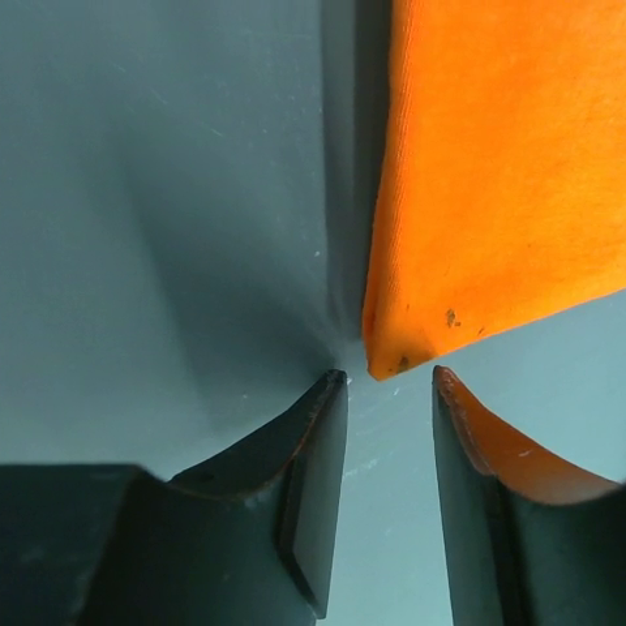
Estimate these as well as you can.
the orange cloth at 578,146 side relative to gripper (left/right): Right.
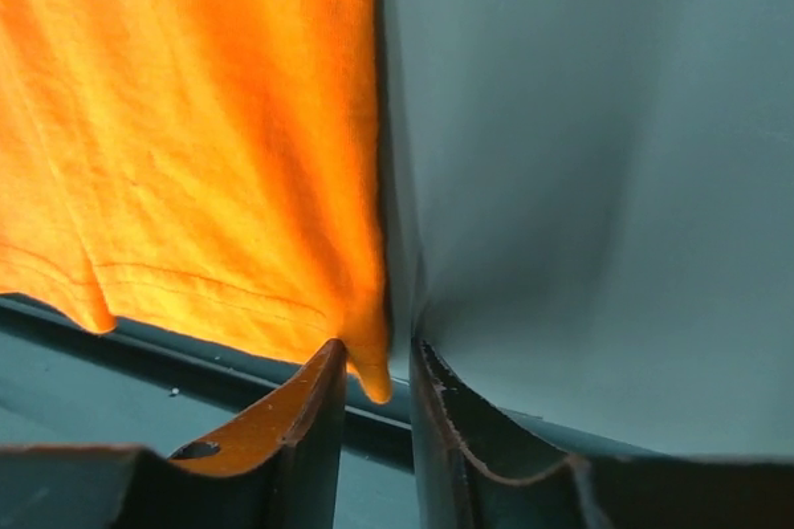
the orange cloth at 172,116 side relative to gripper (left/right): Left.
